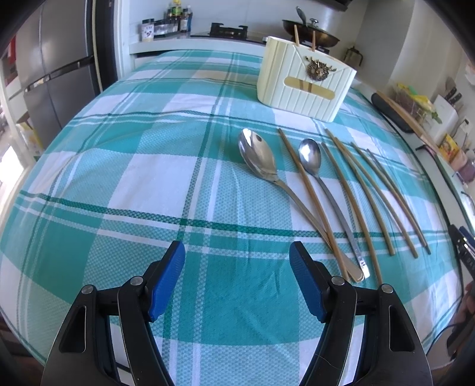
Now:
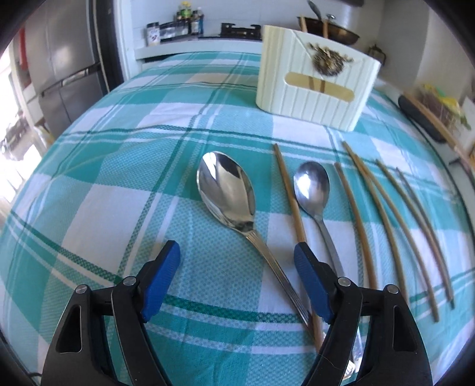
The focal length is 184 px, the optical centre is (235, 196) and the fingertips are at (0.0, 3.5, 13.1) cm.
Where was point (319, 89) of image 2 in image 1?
[307, 89]
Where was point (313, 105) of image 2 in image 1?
[303, 102]
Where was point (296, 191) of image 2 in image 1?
[300, 157]
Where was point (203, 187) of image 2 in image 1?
[244, 152]
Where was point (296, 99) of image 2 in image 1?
[290, 97]
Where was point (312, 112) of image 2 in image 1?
[302, 107]
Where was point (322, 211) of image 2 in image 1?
[318, 172]
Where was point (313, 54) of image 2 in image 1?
[307, 64]
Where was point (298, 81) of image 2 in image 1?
[292, 83]
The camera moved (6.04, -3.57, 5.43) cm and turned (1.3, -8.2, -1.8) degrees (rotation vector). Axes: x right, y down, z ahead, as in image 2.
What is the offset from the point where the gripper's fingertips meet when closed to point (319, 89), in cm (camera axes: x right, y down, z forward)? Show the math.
In image 1: (307, 89)
Lens distortion: too large to triangulate
Estimated depth ≈ 18.9 cm
Right of the camera ≈ 10.8 cm
Down from the camera ≈ -13.8 cm
Offset = (right, down, depth) - fingertips = (10.8, -13.8, 18.9) - (0.0, 3.5, 13.1) = (10.8, -17.3, 5.8) cm
Is that point where the fingertips would close? no
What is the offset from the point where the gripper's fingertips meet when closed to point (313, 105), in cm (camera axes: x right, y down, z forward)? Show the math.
In image 1: (303, 102)
Lens distortion: too large to triangulate
Estimated depth ≈ 21.0 cm
Right of the camera ≈ 10.5 cm
Down from the camera ≈ -12.3 cm
Offset = (right, down, depth) - fingertips = (10.5, -12.3, 21.0) - (0.0, 3.5, 13.1) = (10.5, -15.8, 7.9) cm
Is that point where the fingertips would close? no
